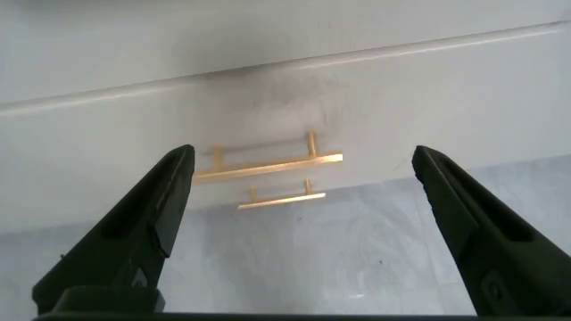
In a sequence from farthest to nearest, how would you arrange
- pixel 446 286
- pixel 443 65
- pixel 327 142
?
pixel 446 286 → pixel 327 142 → pixel 443 65

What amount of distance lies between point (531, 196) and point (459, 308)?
1.069ft

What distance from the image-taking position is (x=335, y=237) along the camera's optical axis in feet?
2.294

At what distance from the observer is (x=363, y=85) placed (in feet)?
0.718

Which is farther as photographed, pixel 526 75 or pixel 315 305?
pixel 315 305

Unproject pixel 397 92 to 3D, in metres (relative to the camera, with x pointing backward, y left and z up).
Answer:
(-0.236, -0.092, 0.055)

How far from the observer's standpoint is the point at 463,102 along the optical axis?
272 mm

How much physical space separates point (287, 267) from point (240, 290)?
122 millimetres

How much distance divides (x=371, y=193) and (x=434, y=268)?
0.216 metres

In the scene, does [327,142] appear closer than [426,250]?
Yes

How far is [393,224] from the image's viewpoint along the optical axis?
69.7 centimetres

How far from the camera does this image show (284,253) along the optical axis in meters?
0.699

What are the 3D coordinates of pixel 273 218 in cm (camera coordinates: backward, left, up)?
(-72.7, 2.7, -14.5)

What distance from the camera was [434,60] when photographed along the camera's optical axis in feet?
0.668

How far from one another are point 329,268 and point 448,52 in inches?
22.94

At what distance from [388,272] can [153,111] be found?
635mm

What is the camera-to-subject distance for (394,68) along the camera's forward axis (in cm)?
20.5

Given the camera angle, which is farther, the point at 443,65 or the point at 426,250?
the point at 426,250

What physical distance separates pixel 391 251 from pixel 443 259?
118 millimetres

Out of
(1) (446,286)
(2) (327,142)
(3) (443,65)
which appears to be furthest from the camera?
(1) (446,286)

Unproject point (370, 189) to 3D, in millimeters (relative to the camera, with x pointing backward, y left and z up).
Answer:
(-725, -215, -74)

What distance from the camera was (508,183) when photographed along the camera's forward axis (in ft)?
2.322

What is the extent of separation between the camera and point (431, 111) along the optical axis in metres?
0.278
